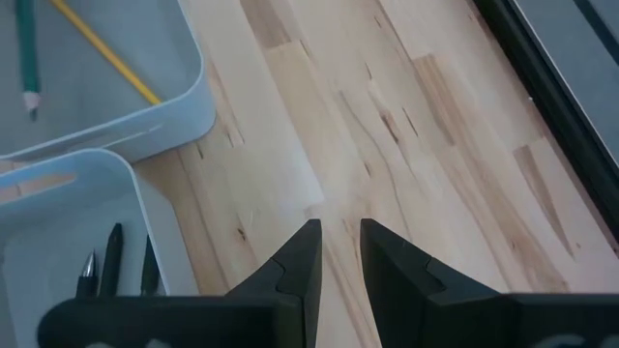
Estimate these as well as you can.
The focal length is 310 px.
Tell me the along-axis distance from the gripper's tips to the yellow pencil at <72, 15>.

20.9 cm

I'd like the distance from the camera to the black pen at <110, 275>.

22.9 cm

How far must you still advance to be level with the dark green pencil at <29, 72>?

17.9 cm

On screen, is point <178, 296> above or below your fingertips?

below

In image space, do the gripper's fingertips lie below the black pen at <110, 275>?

no

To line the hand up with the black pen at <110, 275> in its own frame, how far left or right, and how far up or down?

left: 15.8 cm, down: 9.3 cm

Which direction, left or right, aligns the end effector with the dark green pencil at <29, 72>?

left

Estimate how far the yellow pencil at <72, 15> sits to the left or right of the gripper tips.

left: 22.1 cm

